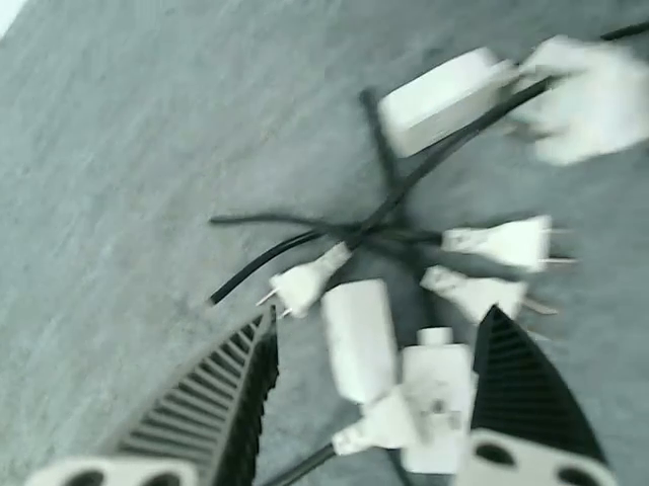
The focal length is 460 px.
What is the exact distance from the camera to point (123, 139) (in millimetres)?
254

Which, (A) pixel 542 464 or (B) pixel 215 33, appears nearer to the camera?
(A) pixel 542 464

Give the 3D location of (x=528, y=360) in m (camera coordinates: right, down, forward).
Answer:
(0.043, 0.024, 0.096)

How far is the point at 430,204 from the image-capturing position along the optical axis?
0.205 metres

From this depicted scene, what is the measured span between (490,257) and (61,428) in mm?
231

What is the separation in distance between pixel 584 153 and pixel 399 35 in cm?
9.9

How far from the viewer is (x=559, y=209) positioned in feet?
0.626

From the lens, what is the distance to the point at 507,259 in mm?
186

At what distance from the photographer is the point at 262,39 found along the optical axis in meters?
0.239

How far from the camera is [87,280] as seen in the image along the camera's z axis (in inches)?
9.73

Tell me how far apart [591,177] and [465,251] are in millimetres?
59

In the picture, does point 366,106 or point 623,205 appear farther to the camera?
point 366,106

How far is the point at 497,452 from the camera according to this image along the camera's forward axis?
75 mm

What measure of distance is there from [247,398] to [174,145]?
0.182 meters

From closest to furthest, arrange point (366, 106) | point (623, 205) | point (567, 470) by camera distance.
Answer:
point (567, 470) < point (623, 205) < point (366, 106)

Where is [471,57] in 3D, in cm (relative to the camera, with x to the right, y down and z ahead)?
(6.1, -7.6, 18.6)

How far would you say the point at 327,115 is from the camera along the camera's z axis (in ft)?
0.734

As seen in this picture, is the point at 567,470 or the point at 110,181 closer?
the point at 567,470

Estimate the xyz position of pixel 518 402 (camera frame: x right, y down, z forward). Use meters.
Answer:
(0.037, 0.029, 0.085)

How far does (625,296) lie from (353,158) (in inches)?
4.98

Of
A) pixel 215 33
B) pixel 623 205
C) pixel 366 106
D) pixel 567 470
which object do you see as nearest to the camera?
pixel 567 470

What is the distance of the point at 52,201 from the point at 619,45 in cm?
29.3

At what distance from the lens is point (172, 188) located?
24.1 centimetres
